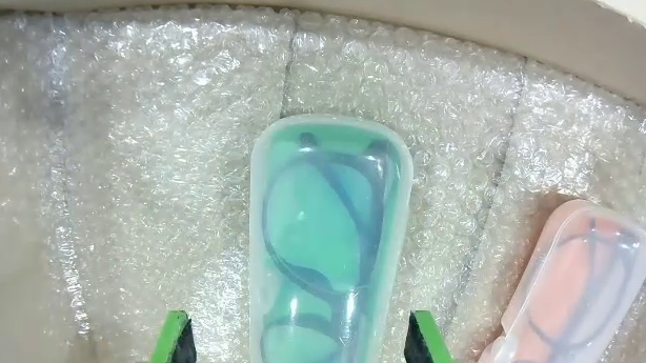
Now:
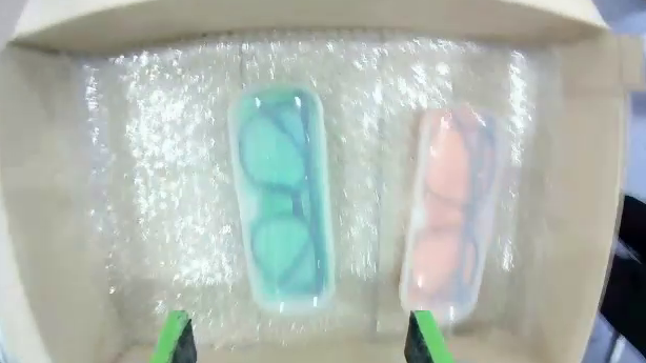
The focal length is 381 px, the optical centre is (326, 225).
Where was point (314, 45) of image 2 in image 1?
[415, 59]
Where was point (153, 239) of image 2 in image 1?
[131, 290]
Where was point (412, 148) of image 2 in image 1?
[520, 249]
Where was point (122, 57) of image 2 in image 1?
[108, 25]
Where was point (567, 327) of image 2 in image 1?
out of view
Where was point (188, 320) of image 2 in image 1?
on the gripper
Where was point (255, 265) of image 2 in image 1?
[262, 359]
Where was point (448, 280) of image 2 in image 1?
out of view
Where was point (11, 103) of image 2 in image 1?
out of view
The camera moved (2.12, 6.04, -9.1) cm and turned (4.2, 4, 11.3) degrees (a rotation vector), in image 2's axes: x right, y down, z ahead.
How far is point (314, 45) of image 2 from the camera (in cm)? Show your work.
Match in image 1: (415, 59)
Lens distortion: too large to triangulate
Depth ≈ 23.6 cm
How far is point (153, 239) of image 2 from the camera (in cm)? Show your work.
Match in image 1: (131, 290)
Lens distortion: too large to triangulate
Depth ≈ 27.1 cm
